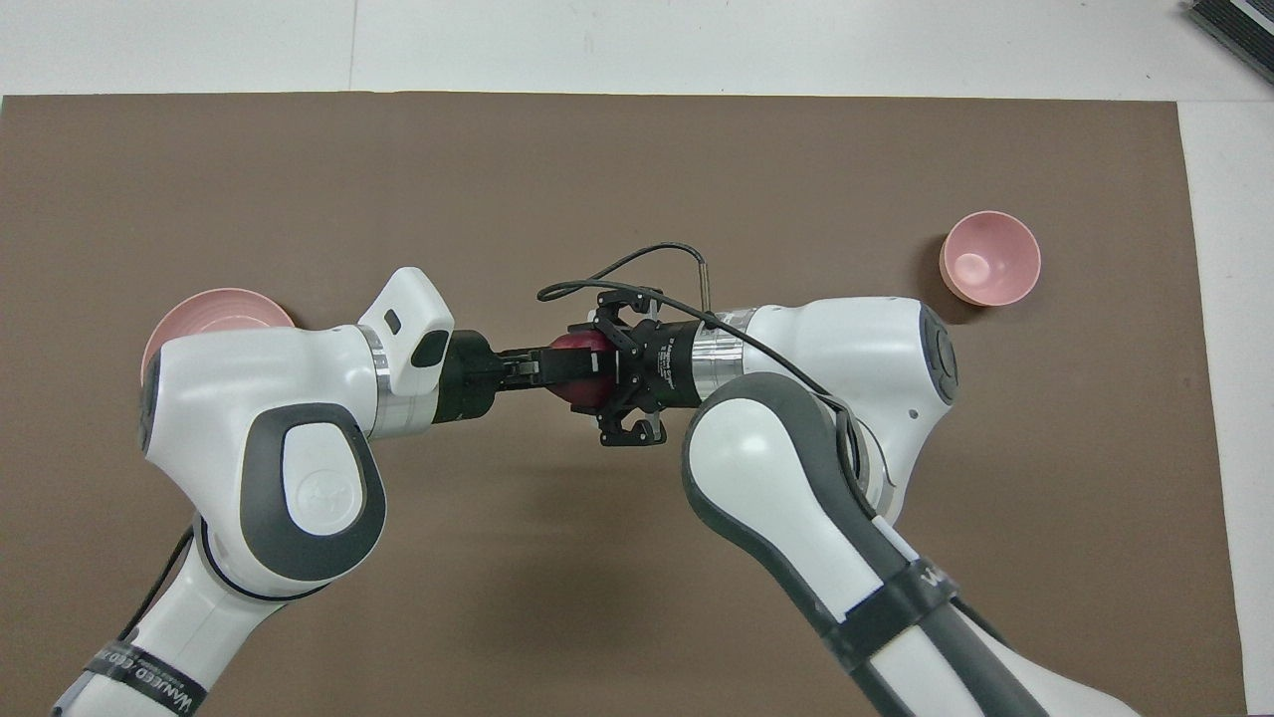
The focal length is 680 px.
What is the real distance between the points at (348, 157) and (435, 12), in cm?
24.0
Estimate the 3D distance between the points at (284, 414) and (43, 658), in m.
0.698
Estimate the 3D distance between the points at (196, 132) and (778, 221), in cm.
79.6
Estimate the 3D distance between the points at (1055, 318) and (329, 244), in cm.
95.4
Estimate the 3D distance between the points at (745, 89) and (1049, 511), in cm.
67.9
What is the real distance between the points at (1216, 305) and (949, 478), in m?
0.431
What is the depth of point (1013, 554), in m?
0.854
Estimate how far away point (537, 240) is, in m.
0.899
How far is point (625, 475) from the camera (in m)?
0.856
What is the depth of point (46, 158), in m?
0.923
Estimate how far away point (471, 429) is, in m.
0.865
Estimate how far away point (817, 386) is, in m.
0.473
